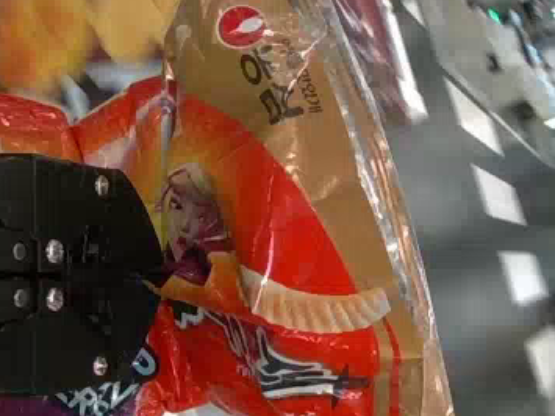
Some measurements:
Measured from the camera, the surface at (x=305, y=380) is 14.5 cm away.
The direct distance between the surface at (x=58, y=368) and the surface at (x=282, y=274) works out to 5.3 cm.
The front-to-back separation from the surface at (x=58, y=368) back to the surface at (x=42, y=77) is 18.3 cm.
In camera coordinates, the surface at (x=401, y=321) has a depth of 14.8 cm.
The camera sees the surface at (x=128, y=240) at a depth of 15.5 cm.
